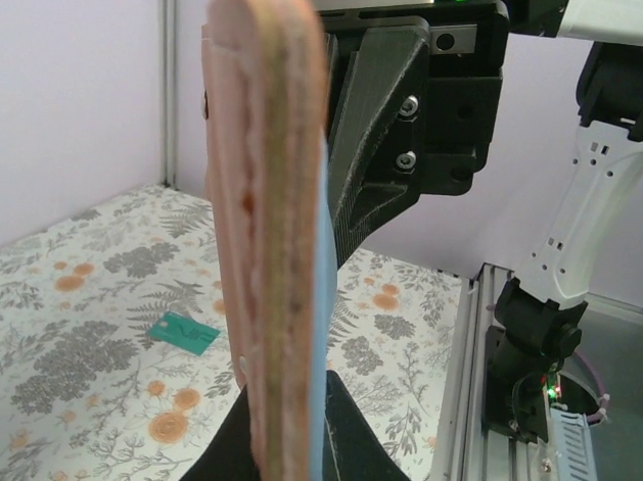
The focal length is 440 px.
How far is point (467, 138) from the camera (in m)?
0.167
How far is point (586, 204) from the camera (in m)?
0.431
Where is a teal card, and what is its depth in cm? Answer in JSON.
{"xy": [176, 330], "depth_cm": 59.4}
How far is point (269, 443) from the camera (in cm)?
6.0
